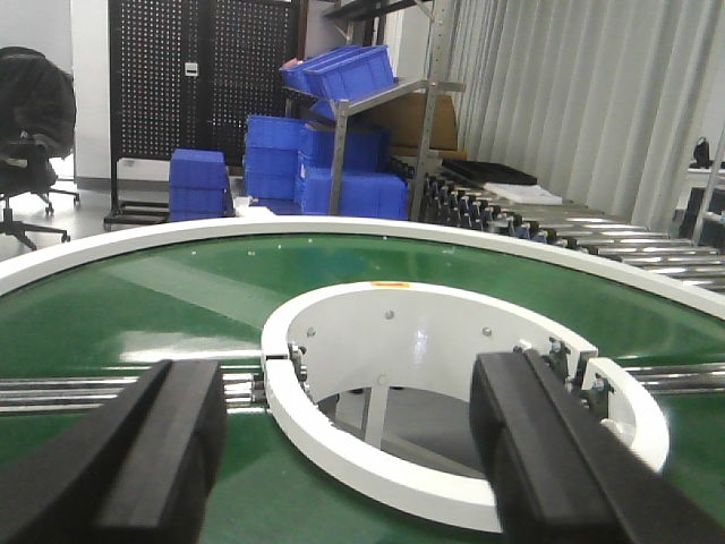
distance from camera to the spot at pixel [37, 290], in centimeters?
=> 106.8 centimeters from the camera.
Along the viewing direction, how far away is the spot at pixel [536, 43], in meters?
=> Roughly 3.320 meters from the viewpoint.
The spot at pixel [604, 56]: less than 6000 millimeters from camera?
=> yes
